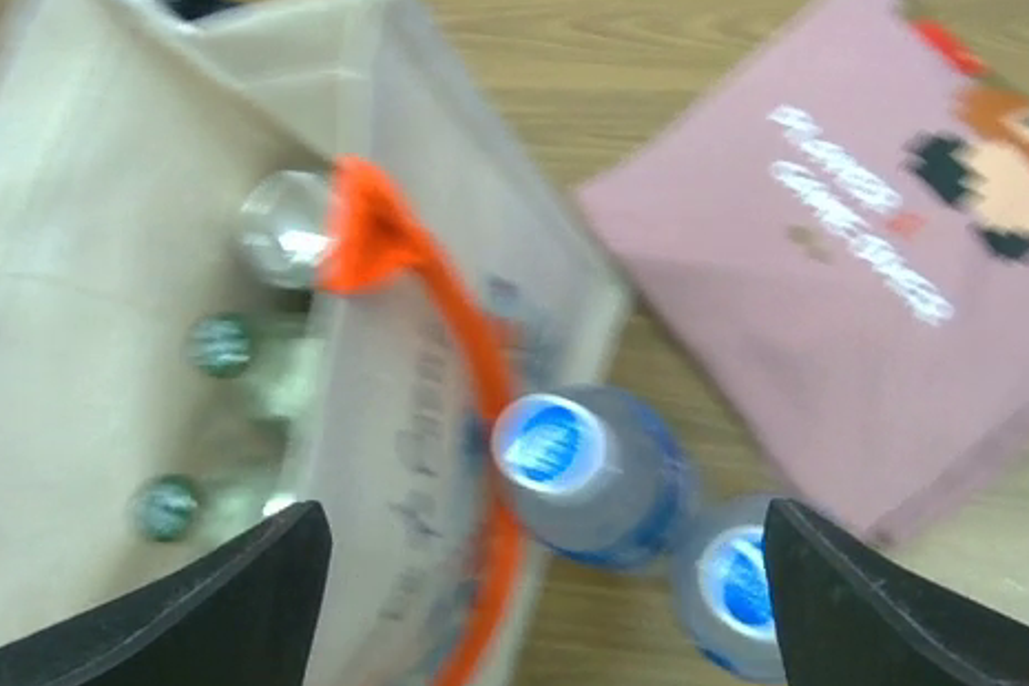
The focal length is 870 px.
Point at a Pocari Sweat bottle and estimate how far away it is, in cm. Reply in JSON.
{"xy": [603, 483], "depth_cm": 27.1}
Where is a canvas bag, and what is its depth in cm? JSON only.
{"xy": [120, 125], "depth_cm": 32.0}
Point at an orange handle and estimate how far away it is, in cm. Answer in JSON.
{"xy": [381, 240], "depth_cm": 23.8}
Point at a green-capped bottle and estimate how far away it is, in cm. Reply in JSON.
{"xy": [268, 355], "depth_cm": 35.5}
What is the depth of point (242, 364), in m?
0.343
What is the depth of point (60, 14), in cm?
29.3
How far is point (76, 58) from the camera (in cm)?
30.0
